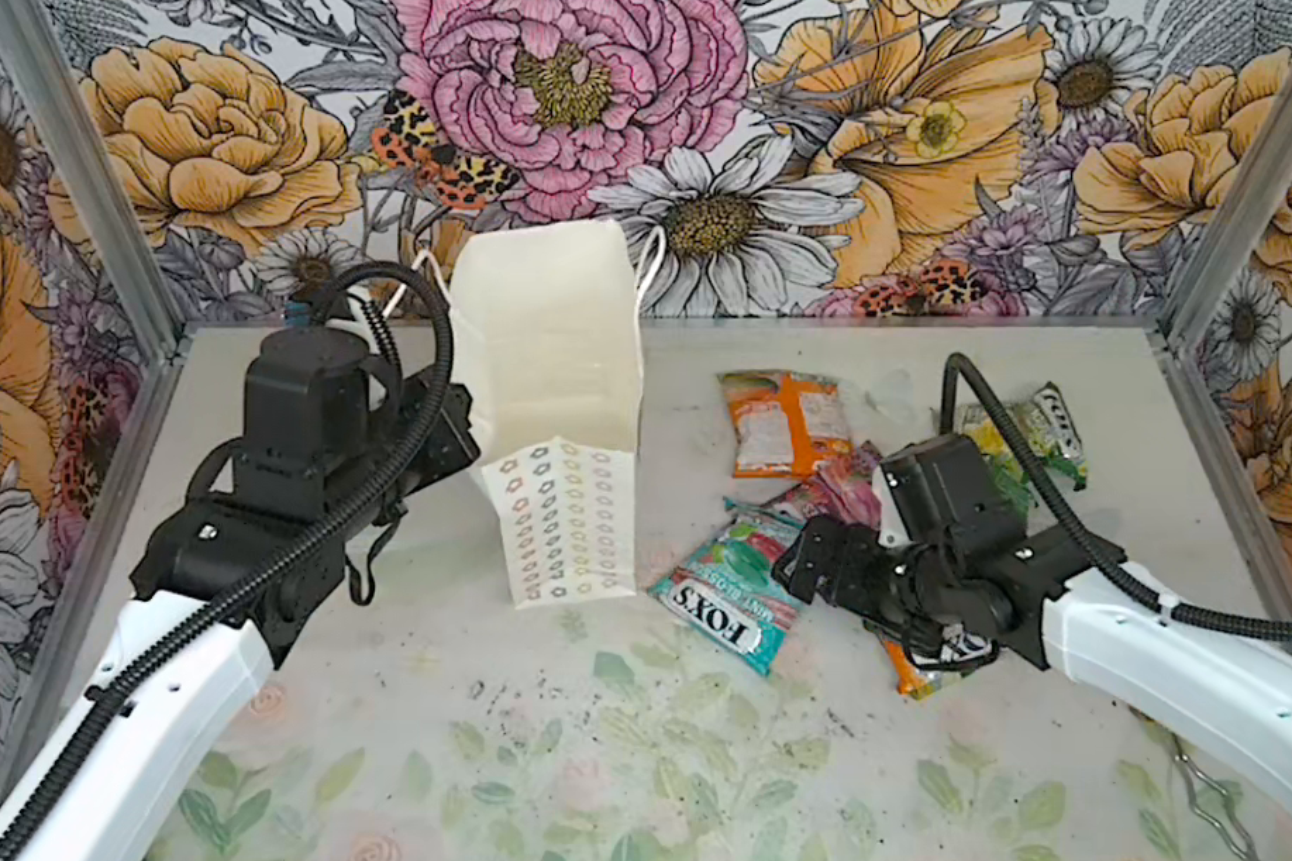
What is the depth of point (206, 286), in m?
1.24
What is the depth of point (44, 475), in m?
1.04
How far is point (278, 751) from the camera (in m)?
0.91
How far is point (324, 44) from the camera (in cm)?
100.2
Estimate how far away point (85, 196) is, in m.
1.09
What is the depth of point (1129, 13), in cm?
99.1
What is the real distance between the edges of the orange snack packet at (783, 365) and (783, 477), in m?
0.13
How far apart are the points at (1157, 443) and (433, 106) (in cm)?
83.5
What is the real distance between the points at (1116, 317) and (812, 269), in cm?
38.7
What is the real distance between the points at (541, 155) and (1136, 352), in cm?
71.5
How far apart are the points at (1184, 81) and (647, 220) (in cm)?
54.5
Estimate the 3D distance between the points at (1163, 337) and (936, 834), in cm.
69.9
